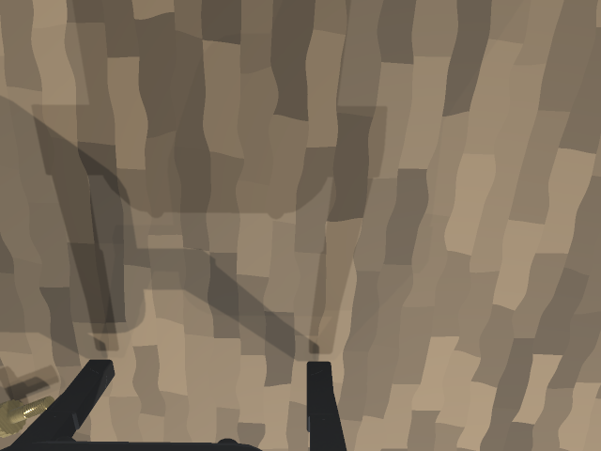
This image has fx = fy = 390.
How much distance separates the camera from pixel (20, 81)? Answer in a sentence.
The camera is 0.111 meters from pixel (20, 81).

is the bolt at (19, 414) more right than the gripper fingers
No

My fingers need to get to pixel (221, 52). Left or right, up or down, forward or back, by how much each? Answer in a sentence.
That's 0.009 meters to the right, 0.101 meters up and 0.005 meters forward.

